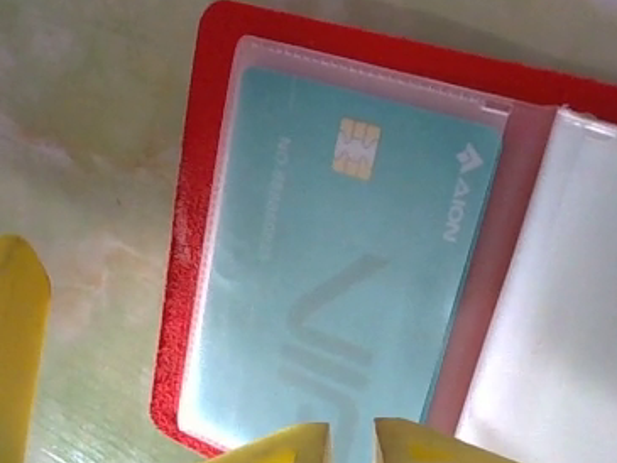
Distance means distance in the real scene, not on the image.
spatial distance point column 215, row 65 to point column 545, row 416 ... 10.0 centimetres
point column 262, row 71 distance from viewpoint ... 13.4 centimetres
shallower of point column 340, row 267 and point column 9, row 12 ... Point column 340, row 267
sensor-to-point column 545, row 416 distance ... 12.1 centimetres
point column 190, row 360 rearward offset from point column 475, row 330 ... 3.6 centimetres
